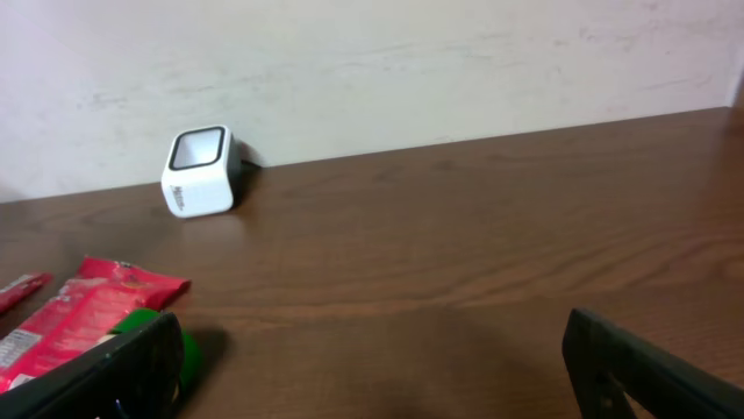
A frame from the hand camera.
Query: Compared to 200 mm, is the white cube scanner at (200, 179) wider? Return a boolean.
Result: false
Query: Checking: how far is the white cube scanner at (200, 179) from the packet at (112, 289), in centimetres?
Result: 18
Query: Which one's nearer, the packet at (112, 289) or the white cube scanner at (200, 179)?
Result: packet
